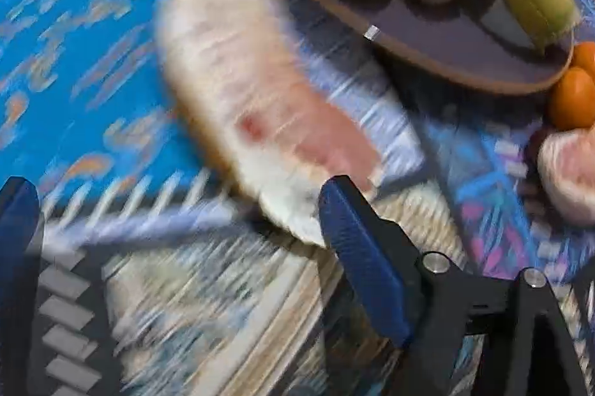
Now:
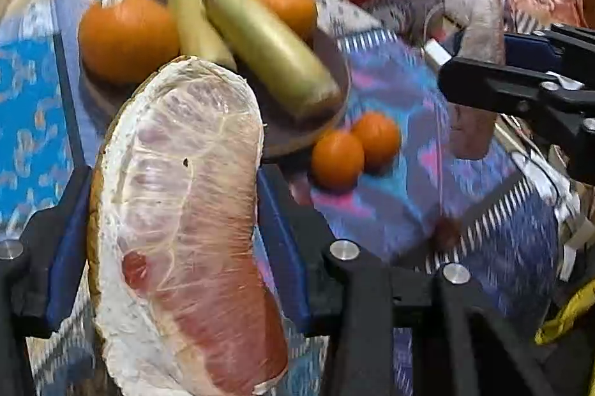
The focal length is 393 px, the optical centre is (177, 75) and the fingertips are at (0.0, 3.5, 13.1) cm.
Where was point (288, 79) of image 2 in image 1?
out of view
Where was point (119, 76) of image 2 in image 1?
out of view
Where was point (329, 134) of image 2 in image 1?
[571, 70]
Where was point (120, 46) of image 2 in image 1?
out of view
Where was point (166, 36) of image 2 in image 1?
out of view
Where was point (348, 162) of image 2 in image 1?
[591, 103]
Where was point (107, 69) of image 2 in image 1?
out of view
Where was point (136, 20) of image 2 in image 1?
out of view
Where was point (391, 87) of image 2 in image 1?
[587, 20]
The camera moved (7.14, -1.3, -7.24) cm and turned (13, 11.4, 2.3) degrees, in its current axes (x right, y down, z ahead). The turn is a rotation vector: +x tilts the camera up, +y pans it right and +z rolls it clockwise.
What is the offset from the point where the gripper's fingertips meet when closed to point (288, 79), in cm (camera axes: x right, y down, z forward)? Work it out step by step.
Same point in image 1: out of view, so can't triangulate
Depth by eye ≈ 22.4 cm
Right of the camera ≈ 6.5 cm
Down from the camera ≈ 0.2 cm
From the fingertips = (right, down, depth) − fingertips = (6.5, 0.2, 22.4) − (0.0, 3.5, 13.1) = (6.5, -3.3, 9.3) cm
Would the fingertips close on that exact spot? no
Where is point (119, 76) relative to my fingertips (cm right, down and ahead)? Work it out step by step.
Same point in image 1: out of view, so can't triangulate
Depth by eye ≈ 24.1 cm
Right of the camera = (x − centre x) × depth / focal length = (119 − 177) × 24.1 / 393 = -3.6 cm
Down from the camera = (y − centre y) × depth / focal length = (76 − 75) × 24.1 / 393 = 0.1 cm
From the fingertips = (right, down, depth) − fingertips = (-3.6, 0.1, 24.1) − (0.0, 3.5, 13.1) = (-3.6, -3.4, 11.0) cm
Would the fingertips close on that exact spot? no
